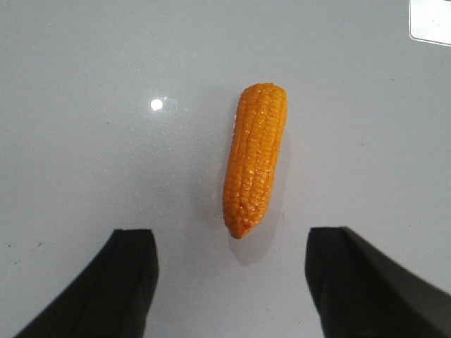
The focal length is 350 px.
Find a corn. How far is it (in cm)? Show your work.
Position in the image: (261, 120)
Endpoints: (240, 237), (267, 83)
Size in the image = √((267 - 240)² + (237 - 83)²) = 156 px
Physical size ≈ 13.2 cm
Depth = focal length × physical size / size in the image = 350 × 13.2 / 156 = 29.6 cm
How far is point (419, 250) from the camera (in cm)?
29.4
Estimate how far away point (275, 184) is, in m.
0.31
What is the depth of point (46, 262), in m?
0.28
